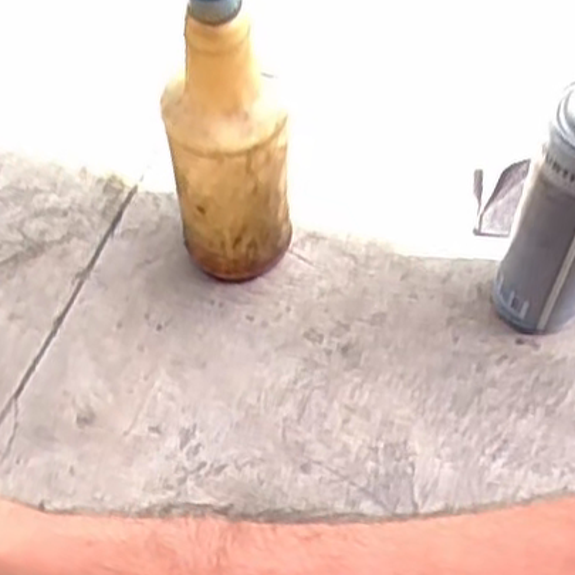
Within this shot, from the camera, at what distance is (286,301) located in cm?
71.4

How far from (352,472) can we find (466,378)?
0.109m

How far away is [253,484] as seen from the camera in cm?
63.4

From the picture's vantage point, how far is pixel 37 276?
72.3 cm

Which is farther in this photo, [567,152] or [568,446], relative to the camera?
[568,446]

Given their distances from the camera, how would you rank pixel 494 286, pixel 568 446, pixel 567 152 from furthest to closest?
pixel 494 286, pixel 568 446, pixel 567 152

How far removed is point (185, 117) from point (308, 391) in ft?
0.696

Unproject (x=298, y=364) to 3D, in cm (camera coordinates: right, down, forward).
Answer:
(0.8, 5.6, 68.5)

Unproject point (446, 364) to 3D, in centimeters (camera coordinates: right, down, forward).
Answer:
(11.4, 5.6, 68.3)

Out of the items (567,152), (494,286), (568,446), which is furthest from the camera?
(494,286)

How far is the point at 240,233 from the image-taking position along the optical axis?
668 millimetres

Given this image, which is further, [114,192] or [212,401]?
[114,192]

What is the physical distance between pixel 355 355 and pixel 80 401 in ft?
0.669

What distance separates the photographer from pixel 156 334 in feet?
2.292

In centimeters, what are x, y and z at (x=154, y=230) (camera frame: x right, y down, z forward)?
(-10.5, -4.4, 74.2)

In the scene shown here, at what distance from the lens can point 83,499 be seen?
630mm

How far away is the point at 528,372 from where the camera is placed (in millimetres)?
679

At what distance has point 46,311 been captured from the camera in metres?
0.705

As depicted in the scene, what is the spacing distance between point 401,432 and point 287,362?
97 mm

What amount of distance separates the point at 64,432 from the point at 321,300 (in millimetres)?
215

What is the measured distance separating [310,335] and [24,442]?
222mm

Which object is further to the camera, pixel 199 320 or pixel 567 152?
pixel 199 320

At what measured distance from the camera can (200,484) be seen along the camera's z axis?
63.8 centimetres
